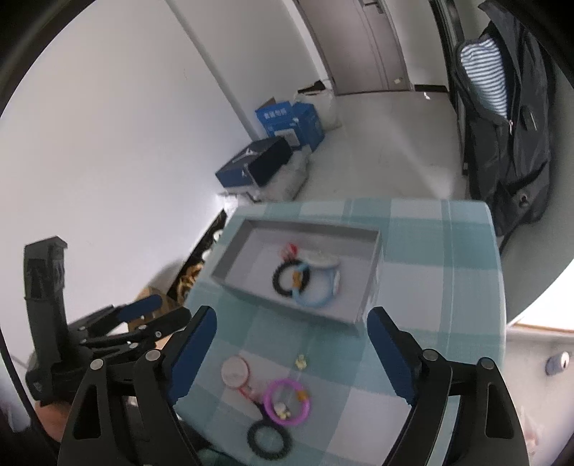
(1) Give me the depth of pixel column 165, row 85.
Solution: 70.5 centimeters
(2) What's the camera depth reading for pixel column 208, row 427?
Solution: 19.4 centimeters
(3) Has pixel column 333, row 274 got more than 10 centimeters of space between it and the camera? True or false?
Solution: True
